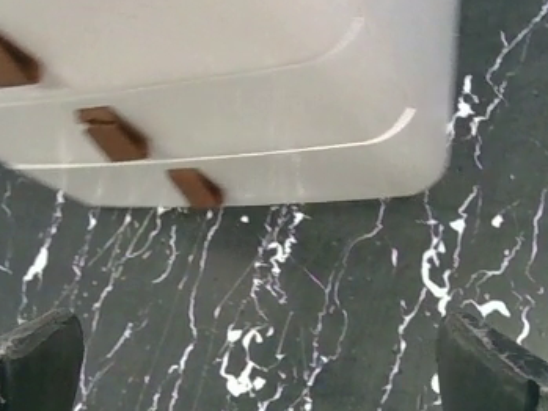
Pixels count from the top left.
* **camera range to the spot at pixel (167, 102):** 12 inches
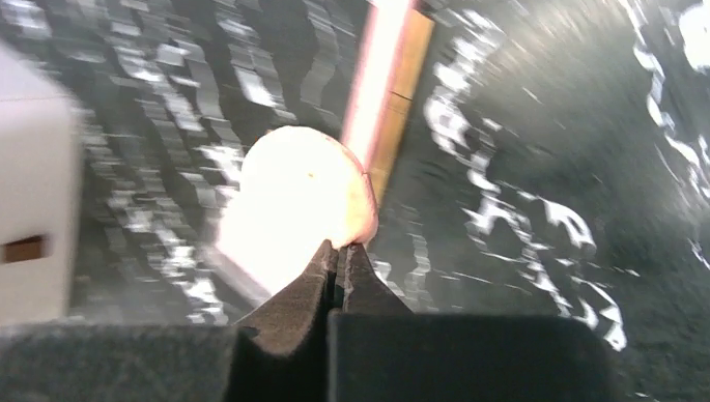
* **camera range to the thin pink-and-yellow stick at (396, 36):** 8 inches
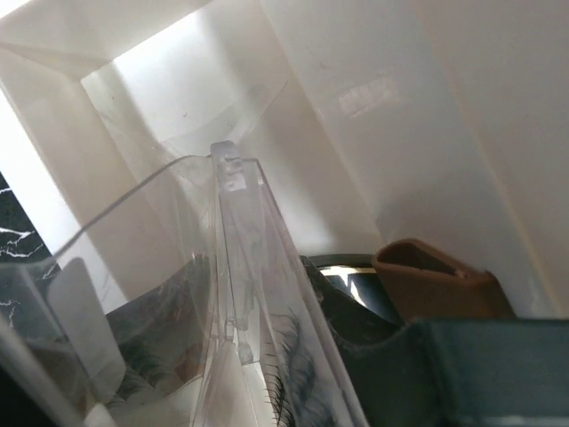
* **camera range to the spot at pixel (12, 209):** 10 inches
